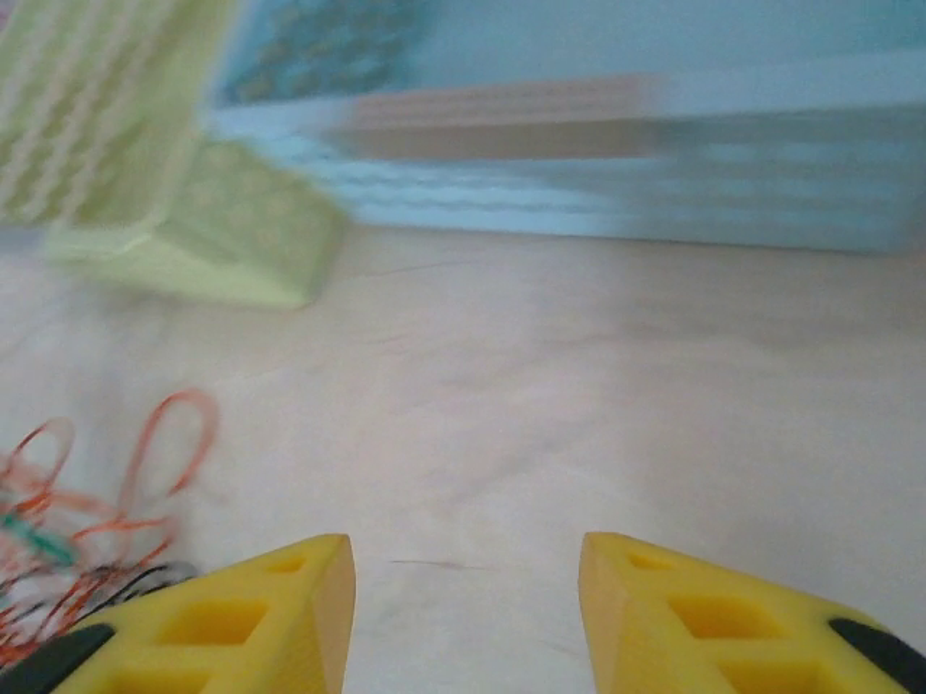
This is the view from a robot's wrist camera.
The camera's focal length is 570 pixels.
fingertips—the yellow basket seen at (94, 136) distance?
367 mm
